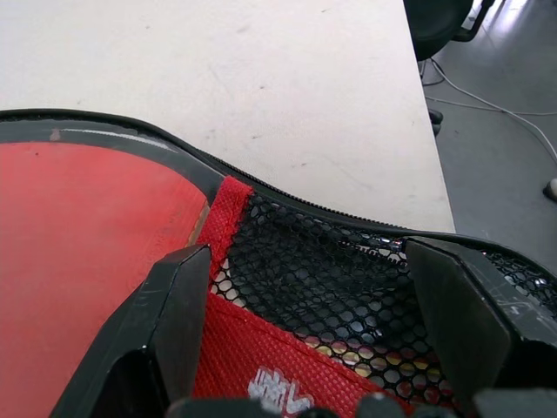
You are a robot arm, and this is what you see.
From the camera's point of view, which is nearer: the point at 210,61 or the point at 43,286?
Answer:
point at 43,286
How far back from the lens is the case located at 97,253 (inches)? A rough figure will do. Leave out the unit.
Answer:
4
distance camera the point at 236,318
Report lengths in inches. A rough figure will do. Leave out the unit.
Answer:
4
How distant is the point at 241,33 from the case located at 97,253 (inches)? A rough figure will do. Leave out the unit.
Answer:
8
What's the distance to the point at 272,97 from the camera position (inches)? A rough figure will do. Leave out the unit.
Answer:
8
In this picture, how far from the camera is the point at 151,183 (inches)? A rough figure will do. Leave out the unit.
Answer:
5
